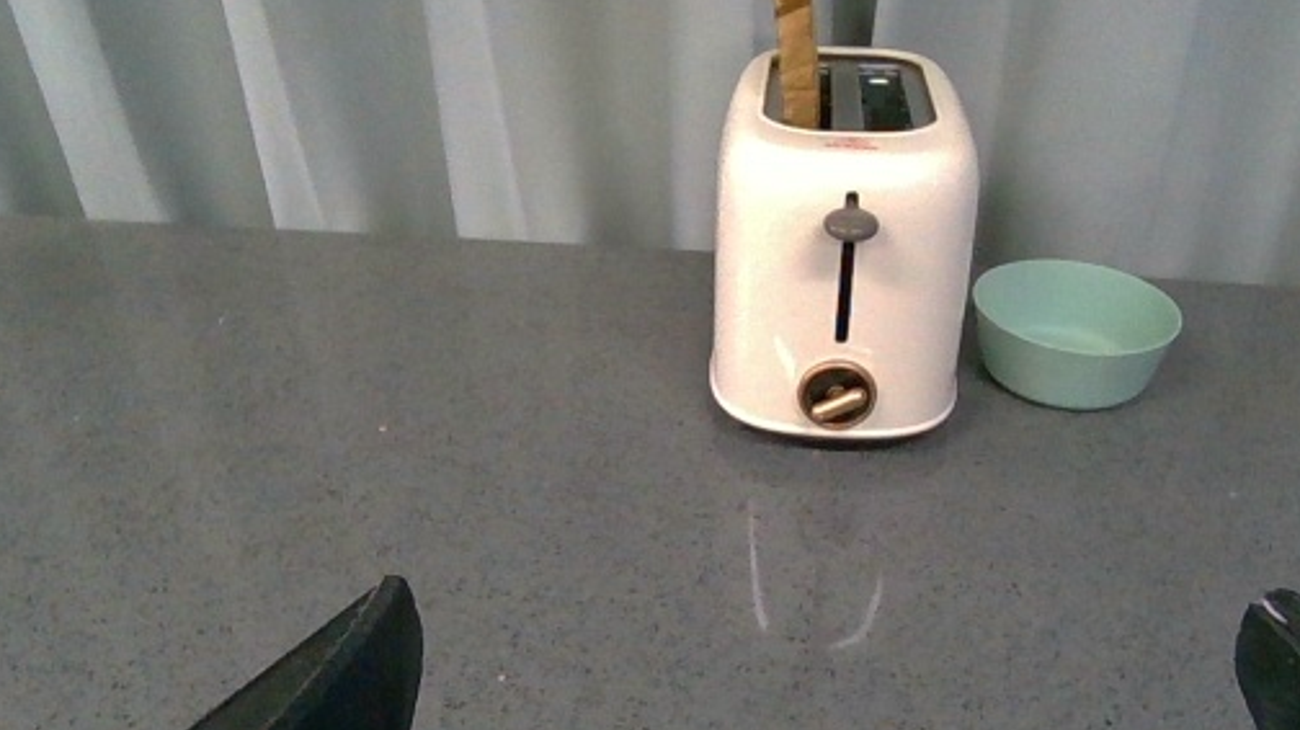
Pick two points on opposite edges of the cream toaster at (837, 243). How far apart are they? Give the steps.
Real size ≈ 12.3 cm
Opposite edges: (718, 238), (971, 249)
Apparent size = √((971 - 718)² + (249 - 238)²) = 253 px
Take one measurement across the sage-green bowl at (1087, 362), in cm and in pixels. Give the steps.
Real size ≈ 11.5 cm
Opposite edges: (978, 335), (1177, 335)
Apparent size = 1177 - 978 = 199 px
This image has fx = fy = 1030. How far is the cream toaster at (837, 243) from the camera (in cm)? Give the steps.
Distance = focal length · real size / apparent size = 1030 · 12.3 / 253 = 50.1 cm
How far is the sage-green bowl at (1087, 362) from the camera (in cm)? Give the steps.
Distance = focal length · real size / apparent size = 1030 · 11.5 / 199 = 59.5 cm
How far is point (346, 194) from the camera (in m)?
0.793
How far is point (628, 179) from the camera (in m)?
0.771
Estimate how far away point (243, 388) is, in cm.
61.1
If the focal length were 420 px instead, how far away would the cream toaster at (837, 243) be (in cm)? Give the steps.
Distance = focal length · real size / apparent size = 420 · 12.3 / 253 = 20.4 cm
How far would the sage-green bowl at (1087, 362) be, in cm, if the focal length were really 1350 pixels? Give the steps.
Distance = focal length · real size / apparent size = 1350 · 11.5 / 199 = 78.0 cm
